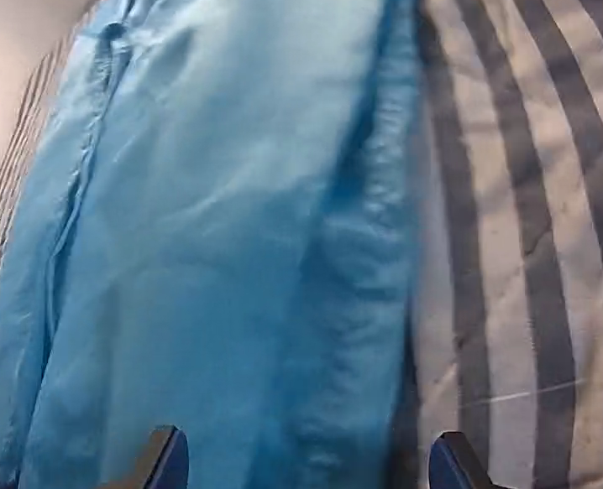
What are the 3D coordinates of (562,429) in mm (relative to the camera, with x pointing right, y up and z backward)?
(61, -42, -102)

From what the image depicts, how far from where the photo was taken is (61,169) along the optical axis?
15.29 inches

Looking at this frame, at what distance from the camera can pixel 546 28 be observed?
0.144 m

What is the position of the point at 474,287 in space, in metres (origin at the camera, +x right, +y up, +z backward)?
(0.046, -0.011, -0.132)

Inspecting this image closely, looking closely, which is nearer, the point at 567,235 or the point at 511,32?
the point at 567,235

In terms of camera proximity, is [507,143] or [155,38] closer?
[507,143]

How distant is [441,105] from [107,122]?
0.279 metres

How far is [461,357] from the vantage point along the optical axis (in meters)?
0.127

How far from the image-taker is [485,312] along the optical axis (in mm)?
127

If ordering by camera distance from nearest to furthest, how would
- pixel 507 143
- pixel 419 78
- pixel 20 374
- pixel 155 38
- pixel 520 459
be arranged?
pixel 520 459, pixel 507 143, pixel 419 78, pixel 20 374, pixel 155 38

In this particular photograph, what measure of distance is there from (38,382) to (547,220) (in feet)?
0.958

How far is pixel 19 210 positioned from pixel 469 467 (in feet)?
1.522

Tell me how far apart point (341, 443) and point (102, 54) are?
42.0 centimetres

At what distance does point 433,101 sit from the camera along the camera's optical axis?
166mm

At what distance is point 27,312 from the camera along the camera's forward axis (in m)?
0.327

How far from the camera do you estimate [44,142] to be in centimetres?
46.0

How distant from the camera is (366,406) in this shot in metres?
0.135

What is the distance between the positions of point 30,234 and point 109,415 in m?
0.255

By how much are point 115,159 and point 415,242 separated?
0.223 meters

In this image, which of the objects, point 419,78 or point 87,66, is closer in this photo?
point 419,78

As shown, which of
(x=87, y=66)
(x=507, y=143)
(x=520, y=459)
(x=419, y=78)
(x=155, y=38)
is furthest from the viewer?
(x=87, y=66)

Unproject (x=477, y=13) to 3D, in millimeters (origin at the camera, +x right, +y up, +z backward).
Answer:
(64, 86, -167)

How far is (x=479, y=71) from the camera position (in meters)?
0.157
